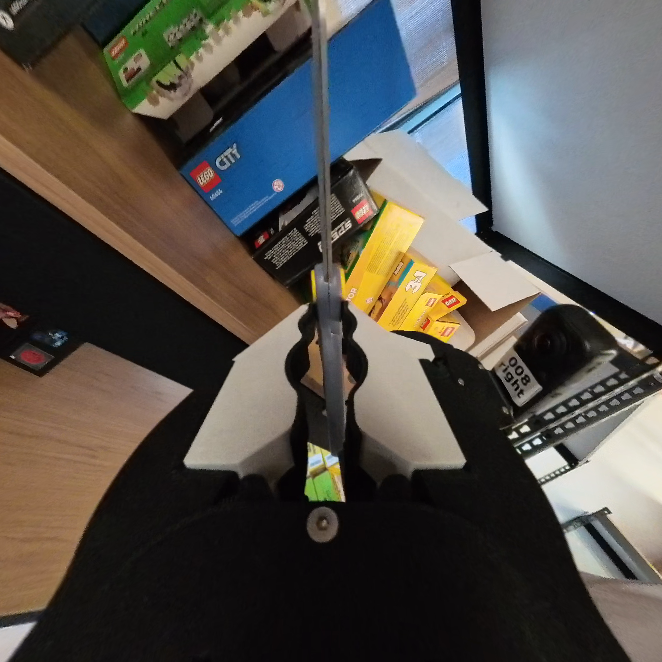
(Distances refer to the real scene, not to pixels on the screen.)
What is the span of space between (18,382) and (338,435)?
2.181ft

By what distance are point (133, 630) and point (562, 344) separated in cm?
22.5

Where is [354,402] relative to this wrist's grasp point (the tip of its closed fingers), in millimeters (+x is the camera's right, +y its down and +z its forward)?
(7, 35, -74)

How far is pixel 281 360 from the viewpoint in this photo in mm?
95

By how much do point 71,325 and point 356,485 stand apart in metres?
0.166

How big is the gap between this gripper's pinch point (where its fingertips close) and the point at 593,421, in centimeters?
90.7

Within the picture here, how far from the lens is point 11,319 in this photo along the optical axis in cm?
46.4

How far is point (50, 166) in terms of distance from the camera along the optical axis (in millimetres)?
104

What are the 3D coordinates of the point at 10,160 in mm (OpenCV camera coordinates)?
(-110, -59, 96)

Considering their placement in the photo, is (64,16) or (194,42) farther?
(194,42)

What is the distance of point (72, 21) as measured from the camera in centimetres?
12.0

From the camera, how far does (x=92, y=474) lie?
0.517 metres

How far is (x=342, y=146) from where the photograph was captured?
0.269 m

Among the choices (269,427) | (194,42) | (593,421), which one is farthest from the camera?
(593,421)

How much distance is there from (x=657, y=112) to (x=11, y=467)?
44.32 inches

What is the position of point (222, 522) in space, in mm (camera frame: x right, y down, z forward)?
(-20, 35, 51)

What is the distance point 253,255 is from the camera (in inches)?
11.83

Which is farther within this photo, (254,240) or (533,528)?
(254,240)

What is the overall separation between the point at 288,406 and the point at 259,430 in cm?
1.0

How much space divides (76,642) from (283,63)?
385mm

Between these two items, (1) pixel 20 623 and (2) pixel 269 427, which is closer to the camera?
(2) pixel 269 427

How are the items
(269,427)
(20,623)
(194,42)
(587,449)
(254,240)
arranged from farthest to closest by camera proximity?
1. (587,449)
2. (20,623)
3. (254,240)
4. (194,42)
5. (269,427)

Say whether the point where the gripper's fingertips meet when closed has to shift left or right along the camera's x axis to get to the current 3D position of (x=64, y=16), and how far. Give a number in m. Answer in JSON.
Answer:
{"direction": "left", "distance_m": 0.112}

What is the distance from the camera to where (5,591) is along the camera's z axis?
0.361 meters

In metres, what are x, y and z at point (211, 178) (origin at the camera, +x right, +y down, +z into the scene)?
(-0.110, -0.141, 0.257)

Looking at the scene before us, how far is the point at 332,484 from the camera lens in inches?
39.52

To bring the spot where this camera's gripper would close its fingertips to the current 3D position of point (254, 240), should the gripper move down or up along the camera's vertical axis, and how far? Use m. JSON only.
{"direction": "up", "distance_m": 0.090}
